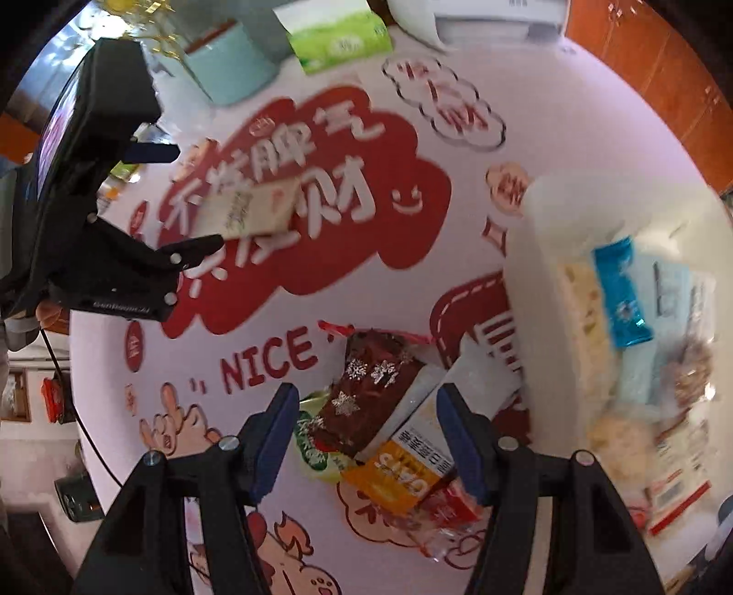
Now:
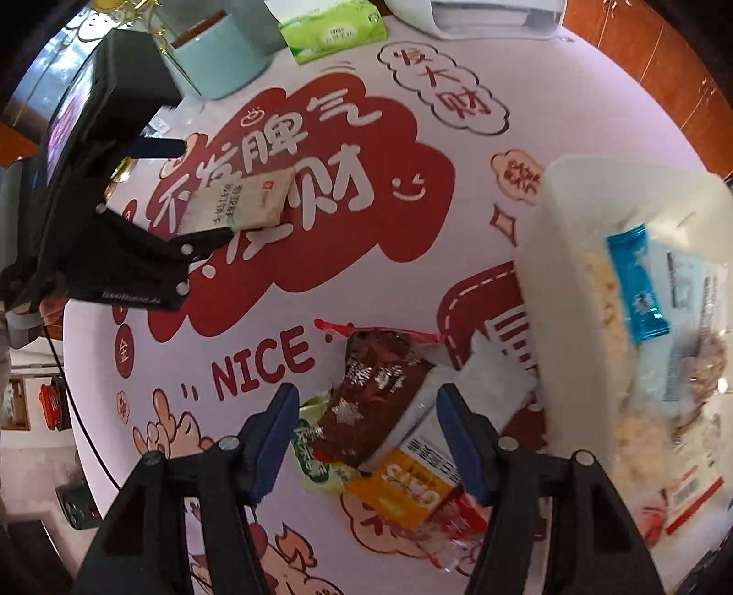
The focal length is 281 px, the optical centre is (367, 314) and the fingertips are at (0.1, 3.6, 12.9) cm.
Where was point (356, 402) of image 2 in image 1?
[354, 395]
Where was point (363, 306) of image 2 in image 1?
[362, 309]
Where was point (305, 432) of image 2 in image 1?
[307, 422]
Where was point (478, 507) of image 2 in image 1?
[465, 498]
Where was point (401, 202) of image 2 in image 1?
[400, 213]
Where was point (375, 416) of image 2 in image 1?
[371, 410]
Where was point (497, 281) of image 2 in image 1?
[486, 289]
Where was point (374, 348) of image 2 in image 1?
[371, 348]
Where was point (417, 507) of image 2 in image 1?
[407, 495]
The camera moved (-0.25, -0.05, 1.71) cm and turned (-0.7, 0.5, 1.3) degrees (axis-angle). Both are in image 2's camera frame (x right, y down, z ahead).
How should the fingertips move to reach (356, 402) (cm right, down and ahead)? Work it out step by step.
Same point in image 1: (354, 395)
Lens distortion: small
Corrected for the turn = (354, 395) rotated by (0.7, -0.5, -1.3) degrees = (353, 392)
Shift in y = 392 - 402 = -10 px
Pixels from centre = 392 - 314 = 78 px
Depth = (focal length × move down - pixels from centre × move ahead) / shift = (281 × (-0.05) - 78 × 1.71) / (-10) = (-14.05 - 133.38) / (-10) = -147.43 / (-10) = 14.7 cm
Right of the camera = (x - centre x) × depth / focal length = (356 - 367) × 14.7 / 281 = -0.6 cm
Down from the camera = (y - centre y) × depth / focal length = (402 - 314) × 14.7 / 281 = 4.6 cm
From the fingertips = (right, down, depth) - fingertips = (-0.6, 4.6, 14.7) - (0.1, 3.6, 12.9) = (-0.7, 1.0, 1.8) cm
Is that point where the fingertips would close? maybe
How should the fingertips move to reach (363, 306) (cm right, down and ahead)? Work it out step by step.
Same point in image 1: (362, 309)
Lens distortion: small
Corrected for the turn = (362, 309) rotated by (0.7, -0.5, -1.3) degrees = (359, 306)
Shift in x = 359 - 363 = -4 px, too small to triangulate
Depth ≈ 18.3 cm
Right of the camera = (x - centre x) × depth / focal length = (363 - 367) × 18.3 / 281 = -0.3 cm
Down from the camera = (y - centre y) × depth / focal length = (306 - 314) × 18.3 / 281 = -0.5 cm
From the fingertips = (right, down, depth) - fingertips = (-0.3, -0.5, 18.3) - (0.1, 3.6, 12.9) = (-0.4, -4.1, 5.4) cm
Is that point where the fingertips would close? no
